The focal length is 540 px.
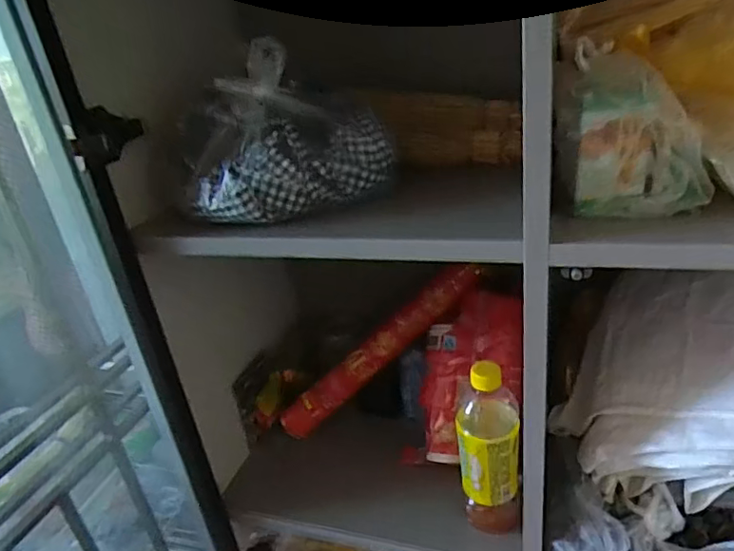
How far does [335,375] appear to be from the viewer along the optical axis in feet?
2.637

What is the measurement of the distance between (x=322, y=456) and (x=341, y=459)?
31mm

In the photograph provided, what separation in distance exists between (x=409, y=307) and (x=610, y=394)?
0.944ft

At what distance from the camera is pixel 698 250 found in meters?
0.459

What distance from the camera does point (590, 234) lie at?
0.462 meters

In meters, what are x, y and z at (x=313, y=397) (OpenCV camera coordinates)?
(-0.079, 0.181, 0.800)

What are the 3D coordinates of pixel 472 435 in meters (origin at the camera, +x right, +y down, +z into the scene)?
(0.113, 0.173, 0.583)

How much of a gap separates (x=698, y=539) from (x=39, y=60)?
31.70 inches

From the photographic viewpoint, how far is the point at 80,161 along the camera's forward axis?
49.3 centimetres

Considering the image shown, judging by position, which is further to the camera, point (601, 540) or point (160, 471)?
point (160, 471)

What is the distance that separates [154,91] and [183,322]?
31.1cm

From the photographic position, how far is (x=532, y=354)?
449mm

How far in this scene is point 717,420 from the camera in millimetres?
468

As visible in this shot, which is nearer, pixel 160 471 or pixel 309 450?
pixel 309 450

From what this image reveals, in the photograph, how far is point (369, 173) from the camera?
1.711 feet

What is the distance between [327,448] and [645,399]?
49.4cm

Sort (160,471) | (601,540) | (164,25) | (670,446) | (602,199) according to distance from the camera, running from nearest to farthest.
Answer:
(602,199) → (670,446) → (601,540) → (164,25) → (160,471)

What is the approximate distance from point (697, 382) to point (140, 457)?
3.314 ft

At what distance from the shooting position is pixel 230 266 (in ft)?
2.649

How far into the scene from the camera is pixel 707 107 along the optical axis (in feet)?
1.334

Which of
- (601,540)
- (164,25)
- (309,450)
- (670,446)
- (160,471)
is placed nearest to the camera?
(670,446)

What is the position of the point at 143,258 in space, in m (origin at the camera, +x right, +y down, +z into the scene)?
(-0.278, -0.021, 0.672)
